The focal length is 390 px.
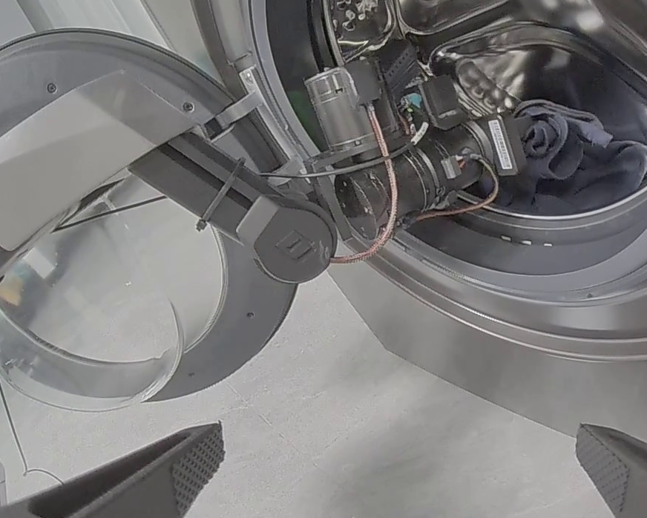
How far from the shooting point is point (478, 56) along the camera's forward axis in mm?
462

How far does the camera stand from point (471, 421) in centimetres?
52.9

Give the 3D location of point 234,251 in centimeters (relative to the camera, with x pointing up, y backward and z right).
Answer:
(0.8, -41.1, -9.5)

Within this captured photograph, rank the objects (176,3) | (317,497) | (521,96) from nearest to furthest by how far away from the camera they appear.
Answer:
(176,3) → (521,96) → (317,497)

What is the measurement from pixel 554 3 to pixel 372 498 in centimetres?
70.6

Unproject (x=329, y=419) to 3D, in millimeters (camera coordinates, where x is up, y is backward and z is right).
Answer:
(-290, -675, 4)

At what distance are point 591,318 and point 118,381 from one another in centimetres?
52.1

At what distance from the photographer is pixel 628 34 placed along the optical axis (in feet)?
0.94

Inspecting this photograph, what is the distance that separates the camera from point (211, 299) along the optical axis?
44.0 cm

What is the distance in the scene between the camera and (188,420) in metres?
0.86

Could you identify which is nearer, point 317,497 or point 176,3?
point 176,3

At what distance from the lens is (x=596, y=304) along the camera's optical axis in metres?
0.22

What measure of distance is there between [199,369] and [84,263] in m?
0.19

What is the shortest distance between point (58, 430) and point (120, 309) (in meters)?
0.92

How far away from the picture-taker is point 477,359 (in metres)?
0.43

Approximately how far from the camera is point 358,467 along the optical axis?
1.895 feet

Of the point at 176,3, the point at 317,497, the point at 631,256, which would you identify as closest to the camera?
the point at 631,256

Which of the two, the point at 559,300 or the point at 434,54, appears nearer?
the point at 559,300

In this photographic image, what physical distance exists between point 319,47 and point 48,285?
15.16 inches

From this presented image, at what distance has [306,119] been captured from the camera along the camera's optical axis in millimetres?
333

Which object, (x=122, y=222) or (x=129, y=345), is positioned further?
(x=129, y=345)

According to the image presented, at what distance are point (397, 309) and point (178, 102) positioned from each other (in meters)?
0.35

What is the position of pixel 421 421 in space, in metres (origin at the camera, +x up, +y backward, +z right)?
(-0.261, -0.577, 0.150)
